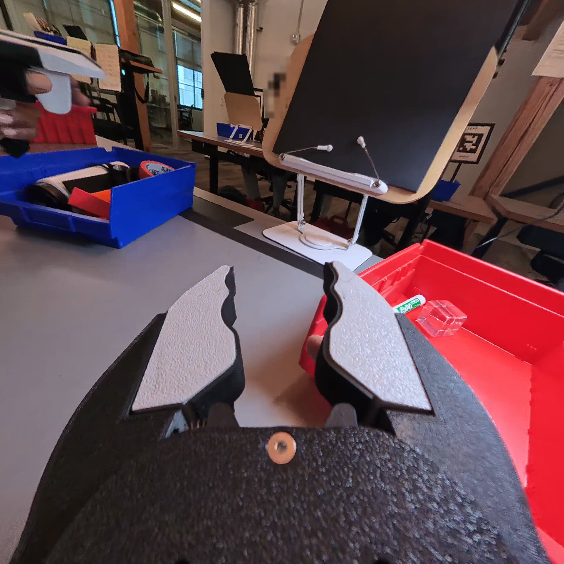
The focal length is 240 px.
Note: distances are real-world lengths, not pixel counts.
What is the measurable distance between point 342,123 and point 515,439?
0.484 meters

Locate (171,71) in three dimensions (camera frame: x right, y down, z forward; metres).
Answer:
(-2.121, -4.064, 4.563)

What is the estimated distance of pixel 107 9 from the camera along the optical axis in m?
4.393

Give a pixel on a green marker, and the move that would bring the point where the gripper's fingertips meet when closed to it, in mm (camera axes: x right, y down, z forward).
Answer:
(410, 304), offset (198, 43, 219)

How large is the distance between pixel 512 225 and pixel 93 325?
4.115 m

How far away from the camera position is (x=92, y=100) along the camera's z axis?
2957 millimetres

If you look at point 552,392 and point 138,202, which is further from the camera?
point 138,202

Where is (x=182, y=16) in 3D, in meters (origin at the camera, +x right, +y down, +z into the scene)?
(-1.857, -4.953, 4.406)

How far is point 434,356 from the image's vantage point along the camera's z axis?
0.241 ft

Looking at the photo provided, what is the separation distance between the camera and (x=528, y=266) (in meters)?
2.812

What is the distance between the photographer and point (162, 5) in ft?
13.675

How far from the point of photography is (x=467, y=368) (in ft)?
0.977

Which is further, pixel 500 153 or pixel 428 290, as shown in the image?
pixel 500 153

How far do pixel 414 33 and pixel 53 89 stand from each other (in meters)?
0.493

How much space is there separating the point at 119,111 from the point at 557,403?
13.093 feet

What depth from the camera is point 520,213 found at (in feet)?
3.953

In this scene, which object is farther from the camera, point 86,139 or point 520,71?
point 520,71

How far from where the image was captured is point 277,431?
52mm

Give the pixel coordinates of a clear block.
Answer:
[441,318]
